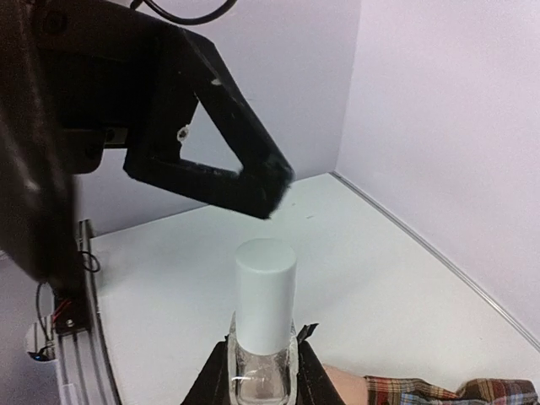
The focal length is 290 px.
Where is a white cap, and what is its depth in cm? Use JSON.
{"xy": [265, 261], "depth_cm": 6.8}
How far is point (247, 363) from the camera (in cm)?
7.2
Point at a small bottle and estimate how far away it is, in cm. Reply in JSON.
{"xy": [263, 346], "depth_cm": 7.1}
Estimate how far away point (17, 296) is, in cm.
42.8
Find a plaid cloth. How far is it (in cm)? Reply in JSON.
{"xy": [386, 391], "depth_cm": 32.1}
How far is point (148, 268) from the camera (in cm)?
54.9
